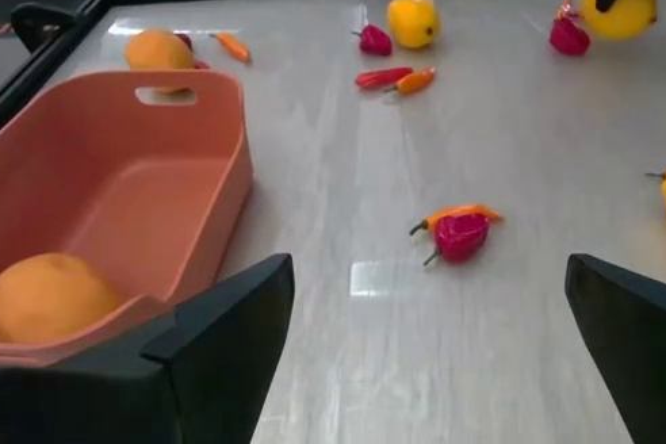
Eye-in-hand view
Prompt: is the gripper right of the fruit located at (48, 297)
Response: Yes.

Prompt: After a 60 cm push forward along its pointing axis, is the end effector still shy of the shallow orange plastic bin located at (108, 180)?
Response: No.

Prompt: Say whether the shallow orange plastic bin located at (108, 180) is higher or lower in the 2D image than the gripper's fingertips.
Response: Higher.

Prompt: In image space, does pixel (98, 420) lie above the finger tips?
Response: No.

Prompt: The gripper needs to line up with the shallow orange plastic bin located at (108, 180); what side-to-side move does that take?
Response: 23.5 cm left.

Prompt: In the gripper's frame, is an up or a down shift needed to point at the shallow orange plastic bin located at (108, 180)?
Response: Down.

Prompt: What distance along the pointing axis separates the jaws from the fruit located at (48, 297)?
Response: 9.2 cm.

